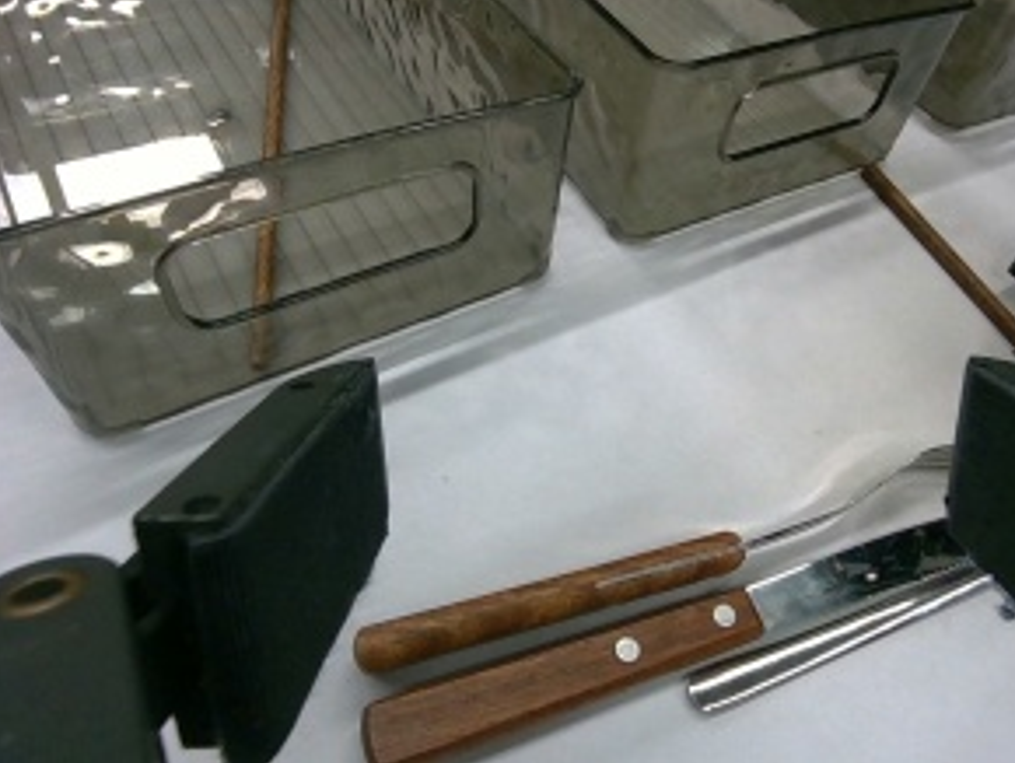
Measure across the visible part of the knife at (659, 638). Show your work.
Real size ≈ 1.4 cm
Edge pixels: (651, 613), (670, 669)
Size in the image = sqrt((670 - 651)^2 + (669 - 613)^2) = 59 px
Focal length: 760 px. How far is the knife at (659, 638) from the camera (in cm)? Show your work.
Depth = focal length * real size / size in the image = 760 * 1.4 / 59 = 18.0 cm
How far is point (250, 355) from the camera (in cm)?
21.3
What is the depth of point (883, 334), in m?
0.279
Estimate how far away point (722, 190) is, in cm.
29.0
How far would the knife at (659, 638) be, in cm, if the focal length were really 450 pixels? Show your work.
Depth = focal length * real size / size in the image = 450 * 1.4 / 59 = 10.7 cm
